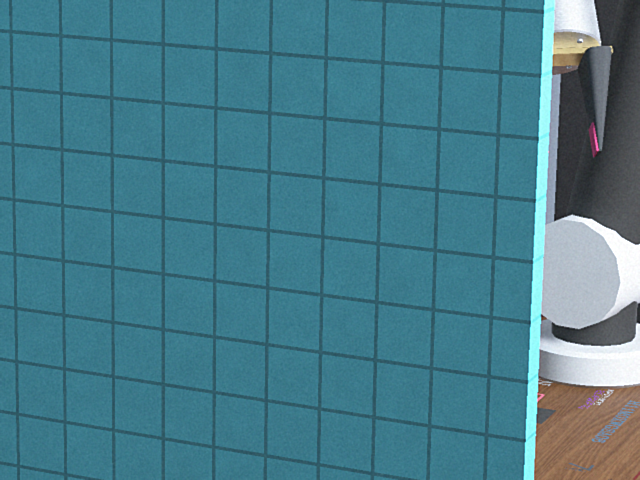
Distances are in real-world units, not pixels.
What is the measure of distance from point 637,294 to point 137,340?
2.299 ft

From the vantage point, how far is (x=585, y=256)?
1.96 metres

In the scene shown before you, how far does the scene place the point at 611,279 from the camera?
1948mm

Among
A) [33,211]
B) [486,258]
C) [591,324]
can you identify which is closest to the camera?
[486,258]

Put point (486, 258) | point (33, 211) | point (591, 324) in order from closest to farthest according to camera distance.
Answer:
point (486, 258) < point (33, 211) < point (591, 324)

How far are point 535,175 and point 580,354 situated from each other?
0.70 metres

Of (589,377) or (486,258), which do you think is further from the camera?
(589,377)

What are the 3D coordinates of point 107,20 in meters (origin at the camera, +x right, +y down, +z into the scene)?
(-0.144, -0.149, 1.398)

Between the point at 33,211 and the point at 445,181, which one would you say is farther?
the point at 33,211

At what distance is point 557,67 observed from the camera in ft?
5.79

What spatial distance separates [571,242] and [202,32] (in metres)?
0.69

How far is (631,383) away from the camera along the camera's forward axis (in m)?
1.98

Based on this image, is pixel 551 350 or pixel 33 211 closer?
pixel 33 211

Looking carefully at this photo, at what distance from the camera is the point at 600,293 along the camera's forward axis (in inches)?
77.06

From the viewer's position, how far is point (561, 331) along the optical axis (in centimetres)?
201.3

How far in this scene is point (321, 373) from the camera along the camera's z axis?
54.61 inches

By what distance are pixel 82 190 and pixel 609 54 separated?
51.5cm

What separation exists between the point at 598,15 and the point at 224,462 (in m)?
2.32

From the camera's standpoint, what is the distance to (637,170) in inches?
76.51

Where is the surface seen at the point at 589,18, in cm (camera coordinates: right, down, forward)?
(22.5, -18.5, 172.5)

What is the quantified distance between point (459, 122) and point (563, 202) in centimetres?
243.0

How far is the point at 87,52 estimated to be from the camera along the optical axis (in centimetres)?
140.9

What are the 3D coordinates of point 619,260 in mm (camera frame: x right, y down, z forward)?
(282, 19, 1945)
